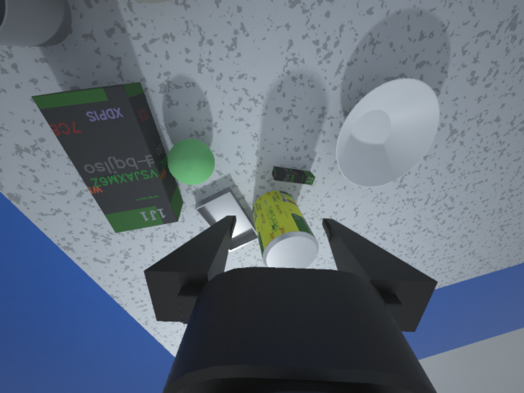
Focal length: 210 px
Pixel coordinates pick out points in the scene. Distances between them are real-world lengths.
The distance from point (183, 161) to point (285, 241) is 15.0 centimetres.
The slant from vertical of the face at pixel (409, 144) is 46°.
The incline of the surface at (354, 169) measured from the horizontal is 44°.
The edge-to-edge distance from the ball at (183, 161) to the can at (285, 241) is 8.8 centimetres.
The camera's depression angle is 58°.
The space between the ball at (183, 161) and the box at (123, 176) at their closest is 0.7 centimetres.
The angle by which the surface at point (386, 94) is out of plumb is 46°.
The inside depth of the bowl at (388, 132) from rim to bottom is 3.8 centimetres.
